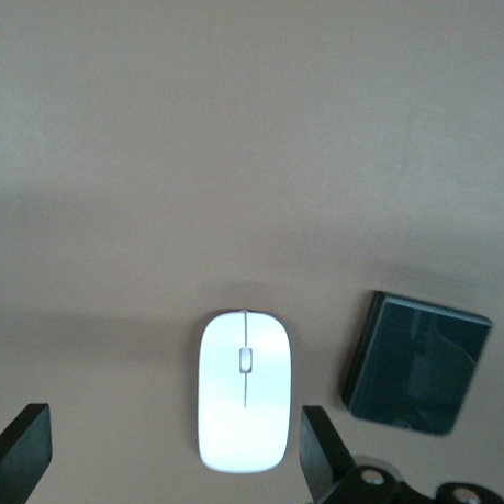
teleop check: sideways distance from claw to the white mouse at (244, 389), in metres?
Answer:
right: 0.036 metres
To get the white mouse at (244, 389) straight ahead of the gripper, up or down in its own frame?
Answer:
down
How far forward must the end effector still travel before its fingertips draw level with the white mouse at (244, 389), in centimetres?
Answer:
~9.5 centimetres
